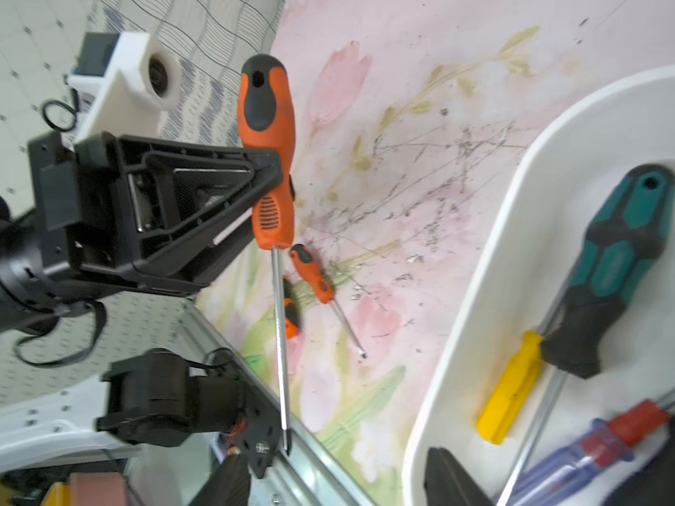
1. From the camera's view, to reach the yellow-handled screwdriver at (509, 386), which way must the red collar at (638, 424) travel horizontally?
Left.
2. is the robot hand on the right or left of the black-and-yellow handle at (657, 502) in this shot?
Left.
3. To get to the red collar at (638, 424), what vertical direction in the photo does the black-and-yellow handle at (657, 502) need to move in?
Up.
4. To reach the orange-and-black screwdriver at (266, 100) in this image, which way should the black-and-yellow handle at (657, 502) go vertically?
Up.
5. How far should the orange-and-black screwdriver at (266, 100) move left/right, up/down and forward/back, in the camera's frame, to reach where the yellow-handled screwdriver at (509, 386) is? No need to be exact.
Right: 6 in / down: 6 in / forward: 1 in.
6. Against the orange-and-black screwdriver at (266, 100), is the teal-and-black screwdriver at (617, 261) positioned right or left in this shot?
Right.
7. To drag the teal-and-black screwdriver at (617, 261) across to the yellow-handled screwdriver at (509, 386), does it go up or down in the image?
Down.
